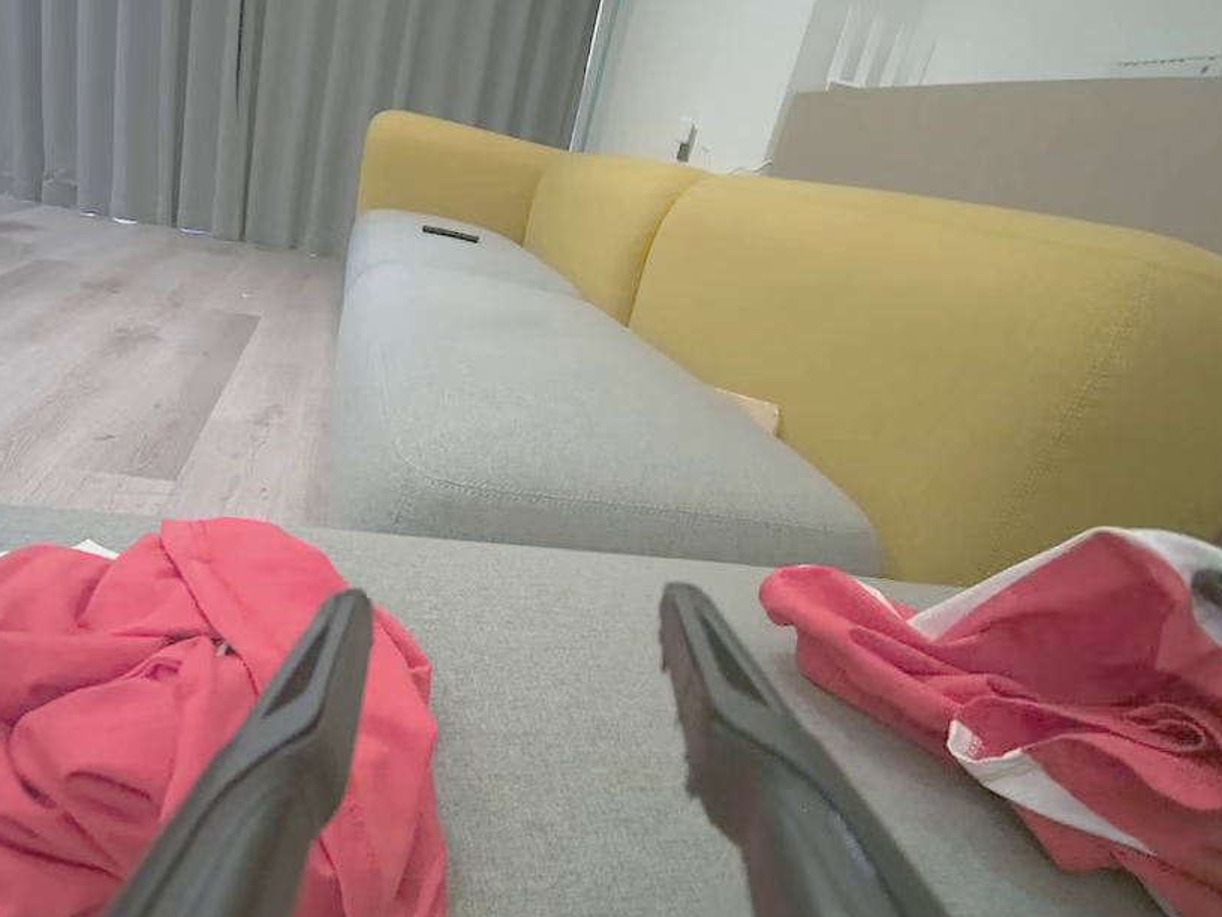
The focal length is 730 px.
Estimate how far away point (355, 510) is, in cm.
69.5
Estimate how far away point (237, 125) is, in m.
3.156
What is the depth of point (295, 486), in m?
1.279
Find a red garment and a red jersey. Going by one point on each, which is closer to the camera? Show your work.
Red garment: pixel (1067, 681), depth ~ 30.8 cm
Red jersey: pixel (0, 709), depth ~ 21.3 cm
Compare the depths: 21.3 < 30.8
Closer to the camera: red jersey
